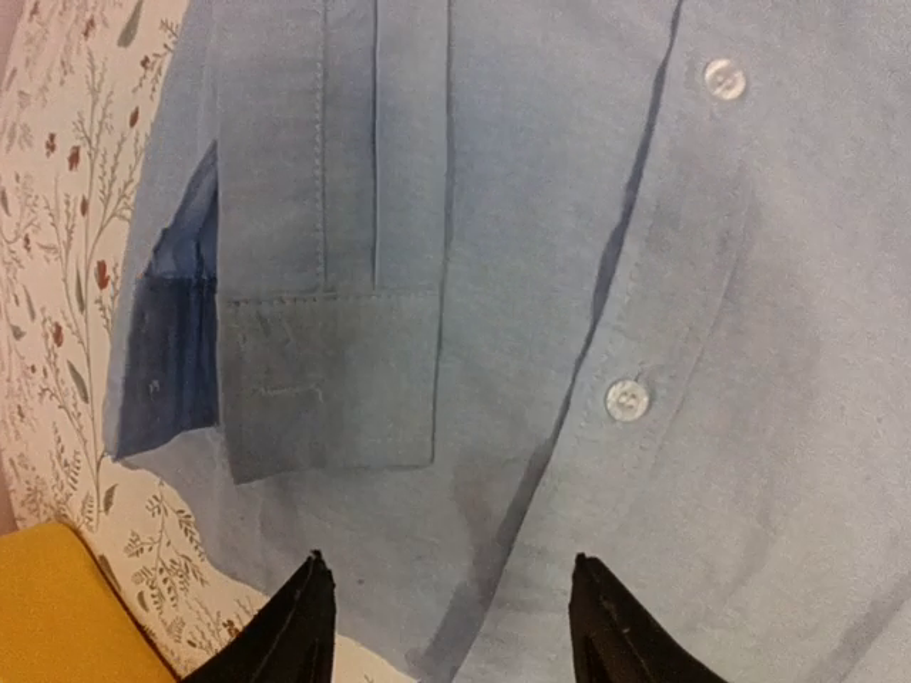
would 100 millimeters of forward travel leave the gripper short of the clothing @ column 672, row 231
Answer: No
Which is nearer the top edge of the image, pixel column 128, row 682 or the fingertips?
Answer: The fingertips
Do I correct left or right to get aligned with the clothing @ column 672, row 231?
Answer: right
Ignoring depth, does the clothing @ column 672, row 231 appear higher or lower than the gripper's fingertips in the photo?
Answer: Higher
